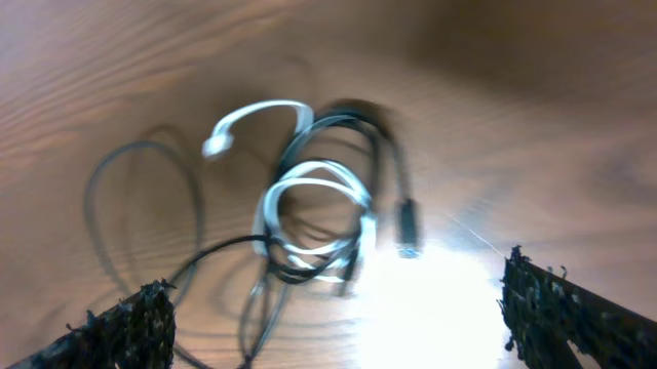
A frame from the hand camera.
<question>Looking at the gripper, is the black plug at <409, 237> off to its left or its right?</question>
<answer>Pretty sure it's right.</answer>
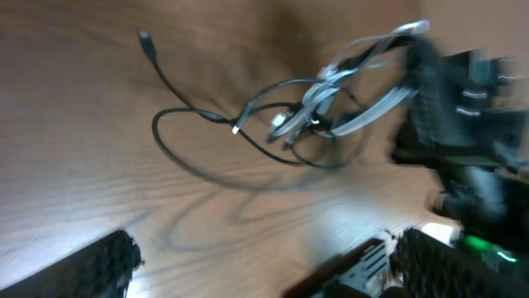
<question>Looking at the gripper, is the black plug off to its left or its right?</question>
<answer>Pretty sure it's left.</answer>
